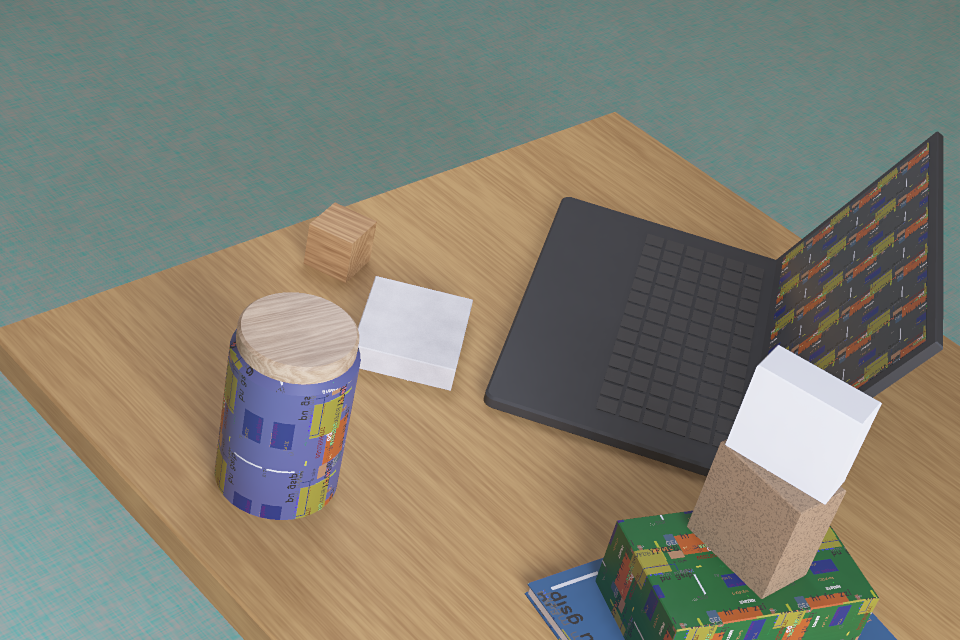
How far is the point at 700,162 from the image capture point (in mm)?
2755

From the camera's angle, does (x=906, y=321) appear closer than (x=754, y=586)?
No

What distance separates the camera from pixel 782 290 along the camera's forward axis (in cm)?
134.0

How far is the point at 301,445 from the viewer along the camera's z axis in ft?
3.273

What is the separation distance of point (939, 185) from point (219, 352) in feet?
1.935

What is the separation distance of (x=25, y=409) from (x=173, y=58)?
0.941 metres

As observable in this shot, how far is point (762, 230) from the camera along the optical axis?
1460 mm

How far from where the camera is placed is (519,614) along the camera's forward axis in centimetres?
102.3

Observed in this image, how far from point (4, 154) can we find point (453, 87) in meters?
0.835

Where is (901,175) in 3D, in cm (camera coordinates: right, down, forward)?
(36.0, -12.3, 129.1)

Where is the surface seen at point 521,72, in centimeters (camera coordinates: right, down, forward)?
(7.9, -47.2, 288.8)

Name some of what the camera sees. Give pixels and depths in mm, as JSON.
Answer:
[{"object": "box", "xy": [712, 601], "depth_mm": 966}]

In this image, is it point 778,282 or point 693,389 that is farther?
point 778,282

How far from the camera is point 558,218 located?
1.386 m

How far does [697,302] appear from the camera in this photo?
1323 mm

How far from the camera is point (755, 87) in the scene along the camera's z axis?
9.930ft

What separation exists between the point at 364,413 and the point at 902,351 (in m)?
0.398

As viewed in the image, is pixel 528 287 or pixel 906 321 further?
pixel 528 287
